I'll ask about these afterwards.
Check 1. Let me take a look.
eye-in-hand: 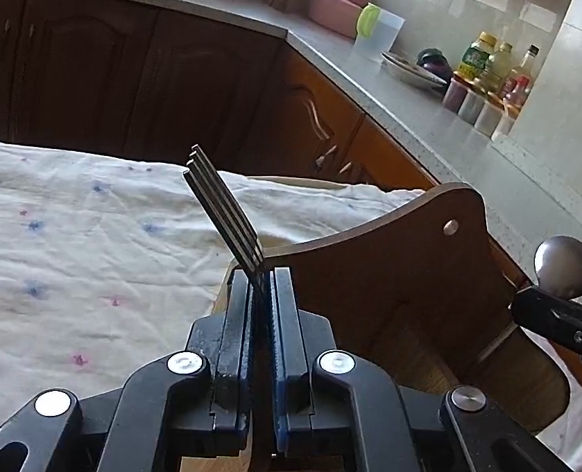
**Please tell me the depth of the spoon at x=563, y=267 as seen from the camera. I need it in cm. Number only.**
17.6

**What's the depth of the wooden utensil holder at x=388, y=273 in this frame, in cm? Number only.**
15.3

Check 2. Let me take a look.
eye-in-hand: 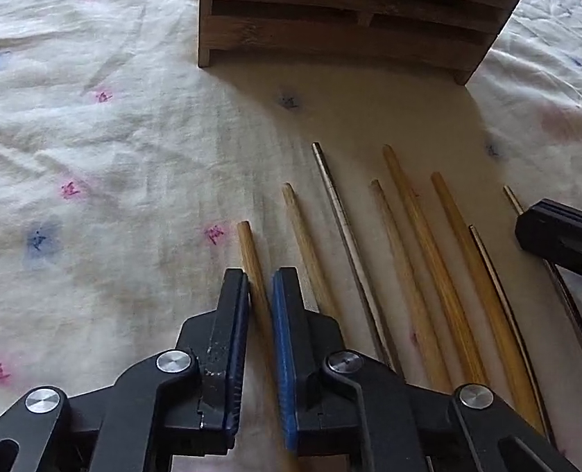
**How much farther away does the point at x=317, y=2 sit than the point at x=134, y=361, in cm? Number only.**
3.4

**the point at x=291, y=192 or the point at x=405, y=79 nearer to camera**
point at x=291, y=192

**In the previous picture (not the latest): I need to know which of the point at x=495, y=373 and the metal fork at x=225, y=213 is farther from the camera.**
point at x=495, y=373

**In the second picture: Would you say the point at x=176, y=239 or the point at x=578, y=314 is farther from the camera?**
point at x=578, y=314

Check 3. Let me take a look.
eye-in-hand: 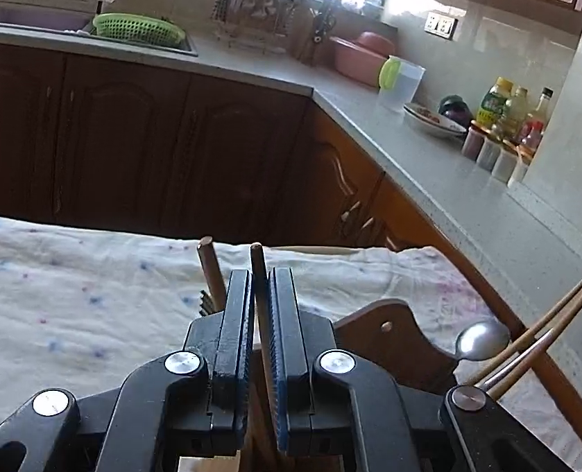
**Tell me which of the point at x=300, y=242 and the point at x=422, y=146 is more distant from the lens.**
point at x=300, y=242

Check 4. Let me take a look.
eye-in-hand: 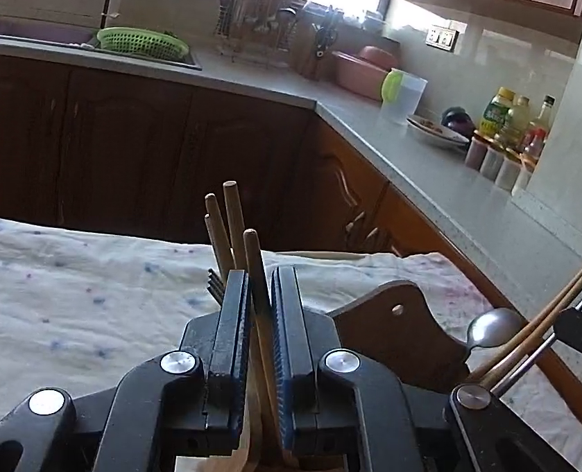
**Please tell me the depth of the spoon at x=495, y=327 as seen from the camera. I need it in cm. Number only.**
24.4

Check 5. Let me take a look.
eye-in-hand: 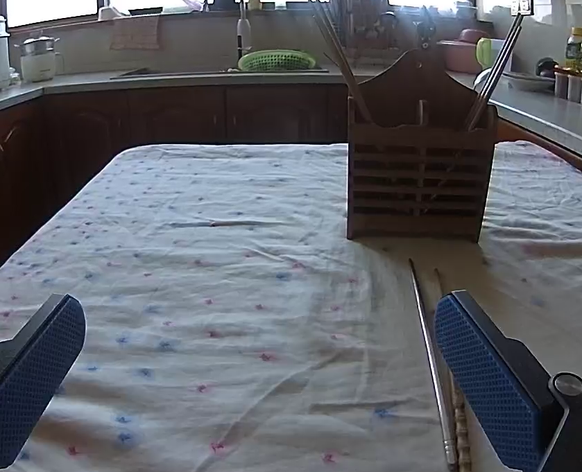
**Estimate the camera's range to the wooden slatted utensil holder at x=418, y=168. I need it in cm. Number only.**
39.0

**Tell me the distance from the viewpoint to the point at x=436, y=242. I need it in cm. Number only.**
41.5

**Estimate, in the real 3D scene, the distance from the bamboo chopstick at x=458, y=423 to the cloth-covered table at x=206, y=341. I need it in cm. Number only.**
17.0

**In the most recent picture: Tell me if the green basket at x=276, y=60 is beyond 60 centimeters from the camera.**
yes

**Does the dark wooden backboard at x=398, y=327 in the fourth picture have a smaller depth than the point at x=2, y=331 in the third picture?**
yes

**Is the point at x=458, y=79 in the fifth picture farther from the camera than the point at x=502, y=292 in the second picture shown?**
yes

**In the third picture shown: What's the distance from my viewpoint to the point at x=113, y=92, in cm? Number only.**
104.5

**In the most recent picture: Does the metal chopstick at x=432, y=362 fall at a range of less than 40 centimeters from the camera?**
yes

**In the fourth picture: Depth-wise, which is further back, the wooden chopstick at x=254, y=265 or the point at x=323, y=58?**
point at x=323, y=58

